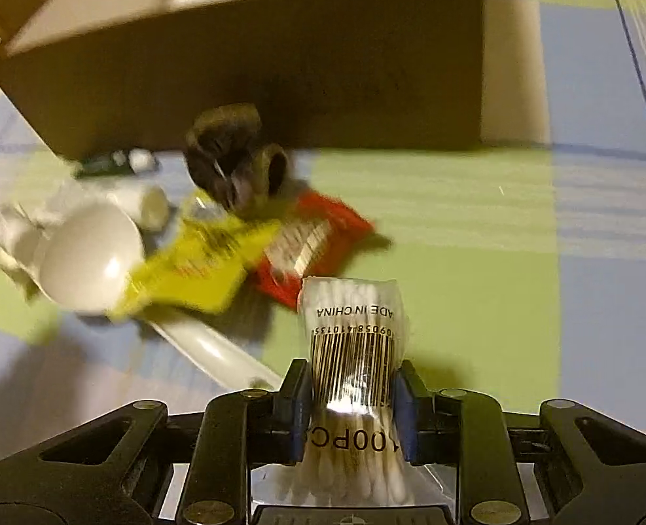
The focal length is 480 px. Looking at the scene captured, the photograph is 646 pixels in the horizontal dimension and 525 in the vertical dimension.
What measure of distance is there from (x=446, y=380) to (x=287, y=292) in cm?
8.8

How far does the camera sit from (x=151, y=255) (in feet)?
0.976

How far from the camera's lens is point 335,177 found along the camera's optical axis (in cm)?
29.4

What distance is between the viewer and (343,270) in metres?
0.261

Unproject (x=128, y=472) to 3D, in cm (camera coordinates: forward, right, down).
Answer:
(6.7, -3.0, 3.2)

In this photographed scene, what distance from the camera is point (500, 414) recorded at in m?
0.084

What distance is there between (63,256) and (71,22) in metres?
0.227

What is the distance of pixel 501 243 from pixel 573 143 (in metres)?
0.090

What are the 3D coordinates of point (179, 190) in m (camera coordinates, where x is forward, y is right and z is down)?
(0.320, -0.098, -0.048)

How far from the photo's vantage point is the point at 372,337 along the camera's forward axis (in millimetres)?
132

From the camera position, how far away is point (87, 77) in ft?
0.905

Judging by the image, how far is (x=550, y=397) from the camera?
0.201m

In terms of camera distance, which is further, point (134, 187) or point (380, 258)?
point (134, 187)

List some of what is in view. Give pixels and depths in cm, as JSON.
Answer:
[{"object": "yellow sachet", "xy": [203, 267], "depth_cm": 24.7}, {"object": "checked tablecloth", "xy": [582, 260], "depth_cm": 23.1}]

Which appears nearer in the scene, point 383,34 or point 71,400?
point 383,34

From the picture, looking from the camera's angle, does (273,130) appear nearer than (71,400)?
No

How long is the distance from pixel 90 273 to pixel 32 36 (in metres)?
0.210

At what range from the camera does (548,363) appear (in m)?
0.210
